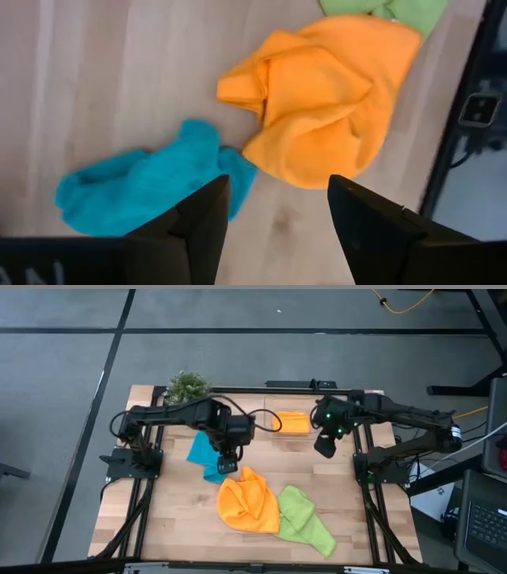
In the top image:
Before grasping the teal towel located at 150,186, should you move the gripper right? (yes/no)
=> no
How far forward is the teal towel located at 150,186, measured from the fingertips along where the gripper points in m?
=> 0.157 meters or so.
